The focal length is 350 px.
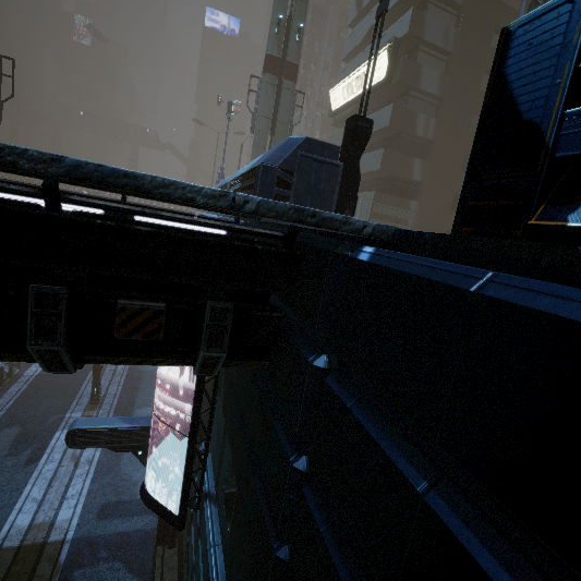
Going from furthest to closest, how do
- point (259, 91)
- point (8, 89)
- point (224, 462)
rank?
1. point (8, 89)
2. point (259, 91)
3. point (224, 462)

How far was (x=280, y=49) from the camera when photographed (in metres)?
22.0

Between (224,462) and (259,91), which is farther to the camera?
(259,91)

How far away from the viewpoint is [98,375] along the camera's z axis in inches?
816

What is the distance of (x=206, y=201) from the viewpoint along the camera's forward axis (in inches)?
88.7

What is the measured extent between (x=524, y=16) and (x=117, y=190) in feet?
21.2

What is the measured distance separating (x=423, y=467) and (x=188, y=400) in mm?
9701

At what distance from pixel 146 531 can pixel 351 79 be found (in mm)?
32810

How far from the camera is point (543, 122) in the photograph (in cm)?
161

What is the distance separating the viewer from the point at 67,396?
21.5m

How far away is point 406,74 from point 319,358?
1065 inches

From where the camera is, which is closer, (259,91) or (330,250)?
(330,250)

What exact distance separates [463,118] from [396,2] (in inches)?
376

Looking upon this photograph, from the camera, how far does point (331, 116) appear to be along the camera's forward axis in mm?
33623

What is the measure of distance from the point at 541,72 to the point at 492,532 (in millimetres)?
2086

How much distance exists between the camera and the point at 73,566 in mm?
11829

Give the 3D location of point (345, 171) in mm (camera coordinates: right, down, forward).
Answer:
(1488, -3166, 9251)

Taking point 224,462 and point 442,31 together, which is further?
point 442,31

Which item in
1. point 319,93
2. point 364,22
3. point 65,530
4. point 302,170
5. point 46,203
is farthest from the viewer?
point 319,93

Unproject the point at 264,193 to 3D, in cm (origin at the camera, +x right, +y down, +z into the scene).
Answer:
(-57, -224, 815)

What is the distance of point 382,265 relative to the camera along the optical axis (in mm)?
2041

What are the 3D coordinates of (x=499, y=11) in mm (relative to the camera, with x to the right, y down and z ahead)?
(15314, -20319, 24591)

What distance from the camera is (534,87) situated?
1.68 metres
